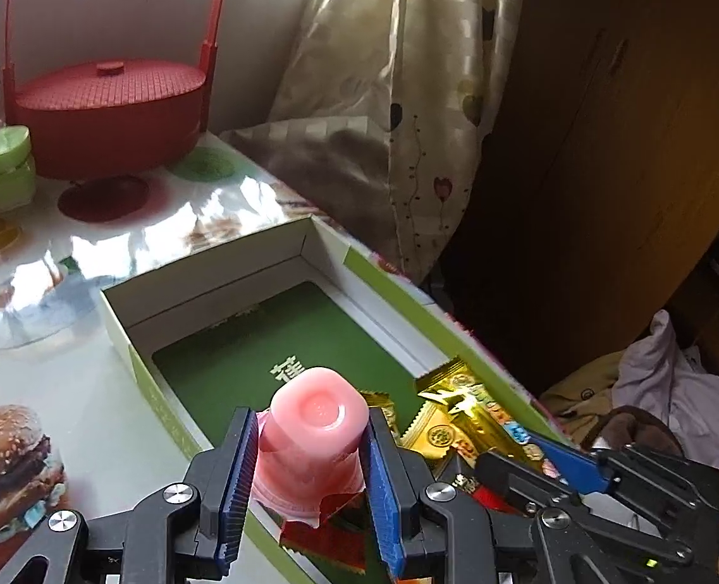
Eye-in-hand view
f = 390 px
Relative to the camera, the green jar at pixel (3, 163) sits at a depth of 0.19 metres.
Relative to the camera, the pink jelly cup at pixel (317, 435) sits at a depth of 0.10 metres.
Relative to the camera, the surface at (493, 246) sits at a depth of 0.89 metres.
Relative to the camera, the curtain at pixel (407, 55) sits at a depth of 0.51 metres.
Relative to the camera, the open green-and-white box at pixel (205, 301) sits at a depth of 0.22 metres.
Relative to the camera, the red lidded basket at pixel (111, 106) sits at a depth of 0.25 metres.
